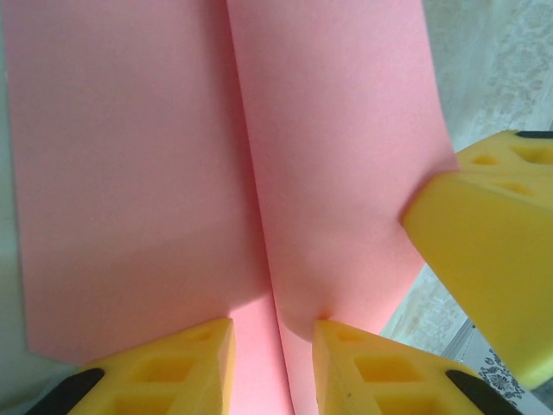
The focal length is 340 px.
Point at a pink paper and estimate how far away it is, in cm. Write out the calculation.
Position in the image: (346, 129)
Edge pixels: (261, 209), (420, 183)
Span in pixels = √((420 - 261)² + (209 - 183)²) = 161 px
Physical span ≈ 3.7 cm
Distance from the camera = focal length · physical span / span in pixels = 340 · 3.7 / 161 = 7.8 cm
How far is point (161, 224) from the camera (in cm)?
6.6
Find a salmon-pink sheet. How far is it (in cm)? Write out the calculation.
Position in the image: (141, 194)
Edge pixels: (18, 207), (402, 207)
Span in pixels = 402 - 18 = 384 px
Physical span ≈ 7.5 cm
Distance from the camera = focal length · physical span / span in pixels = 340 · 7.5 / 384 = 6.6 cm
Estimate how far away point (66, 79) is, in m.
0.047
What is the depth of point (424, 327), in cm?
29.3
